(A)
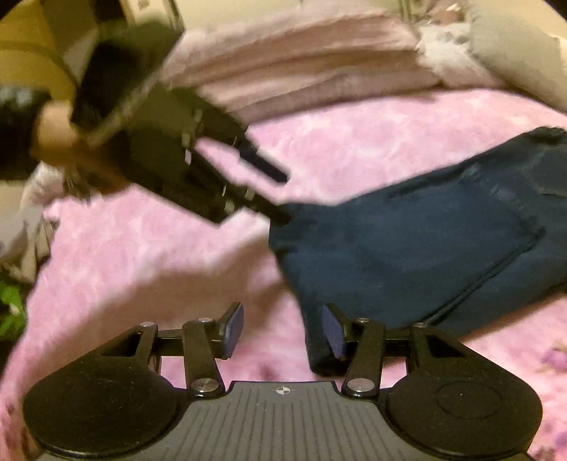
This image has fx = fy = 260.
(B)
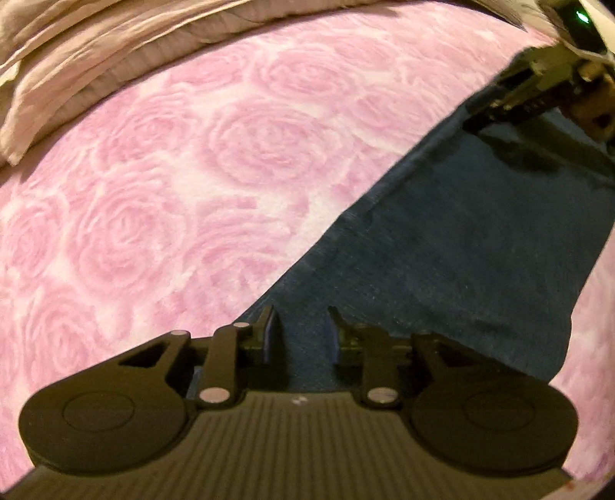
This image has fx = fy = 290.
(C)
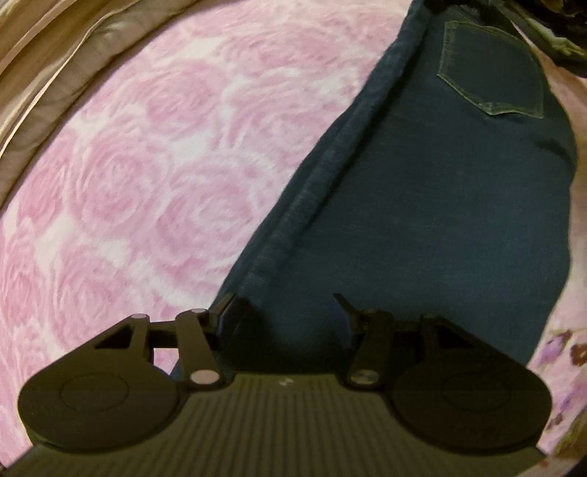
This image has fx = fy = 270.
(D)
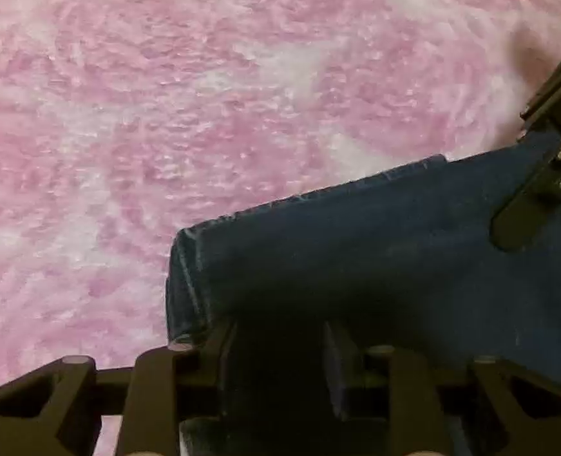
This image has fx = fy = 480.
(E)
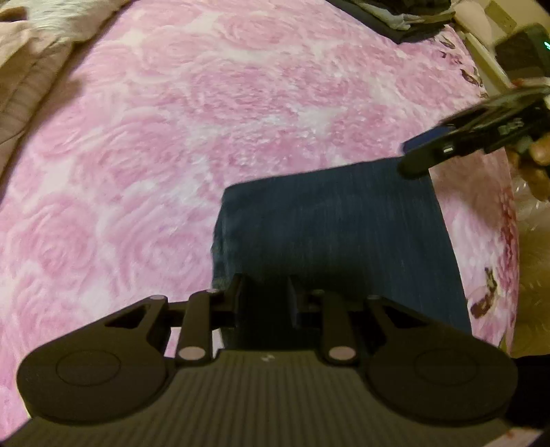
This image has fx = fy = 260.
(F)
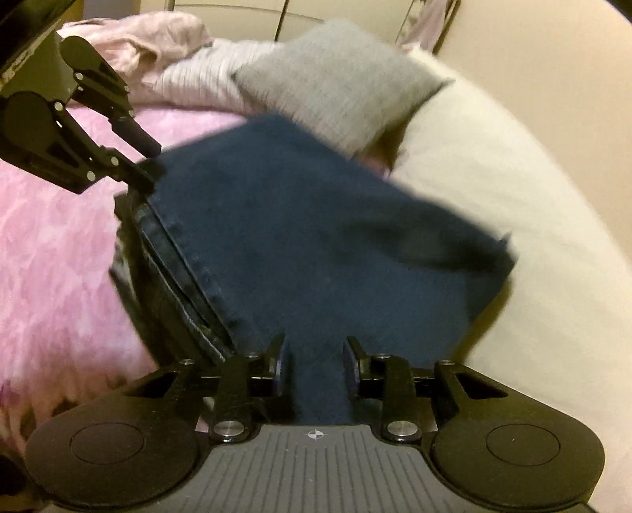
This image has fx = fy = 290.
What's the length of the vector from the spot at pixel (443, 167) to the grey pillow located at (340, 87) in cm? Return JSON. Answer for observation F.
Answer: {"estimate_cm": 33.4}
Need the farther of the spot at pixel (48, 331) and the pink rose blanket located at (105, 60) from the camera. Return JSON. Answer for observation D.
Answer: {"estimate": "pink rose blanket located at (105, 60)"}
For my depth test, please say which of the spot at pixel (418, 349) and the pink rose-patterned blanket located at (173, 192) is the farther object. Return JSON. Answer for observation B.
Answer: {"estimate": "pink rose-patterned blanket located at (173, 192)"}
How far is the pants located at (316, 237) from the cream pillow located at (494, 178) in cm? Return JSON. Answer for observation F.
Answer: {"estimate_cm": 32.5}
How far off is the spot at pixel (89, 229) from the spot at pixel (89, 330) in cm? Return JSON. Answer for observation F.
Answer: {"estimate_cm": 20.5}
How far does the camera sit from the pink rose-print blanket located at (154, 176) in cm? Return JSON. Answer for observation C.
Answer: {"estimate_cm": 21.3}
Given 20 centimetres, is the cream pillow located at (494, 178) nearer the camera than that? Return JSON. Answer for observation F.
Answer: {"estimate": false}
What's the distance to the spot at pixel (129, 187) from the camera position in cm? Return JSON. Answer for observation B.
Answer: {"estimate_cm": 21.6}
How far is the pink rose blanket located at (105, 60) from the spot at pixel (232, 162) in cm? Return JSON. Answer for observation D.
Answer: {"estimate_cm": 10.4}
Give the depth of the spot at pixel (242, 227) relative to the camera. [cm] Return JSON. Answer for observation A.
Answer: {"estimate_cm": 31.2}
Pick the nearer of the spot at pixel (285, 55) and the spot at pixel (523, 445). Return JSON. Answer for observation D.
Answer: {"estimate": "spot at pixel (523, 445)"}
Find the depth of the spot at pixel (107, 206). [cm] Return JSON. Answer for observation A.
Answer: {"estimate_cm": 47.2}
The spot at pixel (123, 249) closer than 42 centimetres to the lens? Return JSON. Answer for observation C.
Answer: {"estimate": true}
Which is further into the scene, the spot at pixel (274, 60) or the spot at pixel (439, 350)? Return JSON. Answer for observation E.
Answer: {"estimate": "spot at pixel (274, 60)"}
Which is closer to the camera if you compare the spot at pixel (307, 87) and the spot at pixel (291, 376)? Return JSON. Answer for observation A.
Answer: {"estimate": "spot at pixel (291, 376)"}
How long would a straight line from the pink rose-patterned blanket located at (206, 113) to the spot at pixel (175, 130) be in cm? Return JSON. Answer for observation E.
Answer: {"estimate_cm": 3.8}
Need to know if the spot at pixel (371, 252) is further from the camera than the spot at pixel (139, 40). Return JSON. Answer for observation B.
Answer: {"estimate": false}
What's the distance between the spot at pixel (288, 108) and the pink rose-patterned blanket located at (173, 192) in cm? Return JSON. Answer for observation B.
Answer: {"estimate_cm": 13.5}
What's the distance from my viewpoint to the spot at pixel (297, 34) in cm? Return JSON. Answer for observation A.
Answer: {"estimate_cm": 45.5}
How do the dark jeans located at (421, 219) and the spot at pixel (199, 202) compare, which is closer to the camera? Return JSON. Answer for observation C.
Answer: {"estimate": "dark jeans located at (421, 219)"}
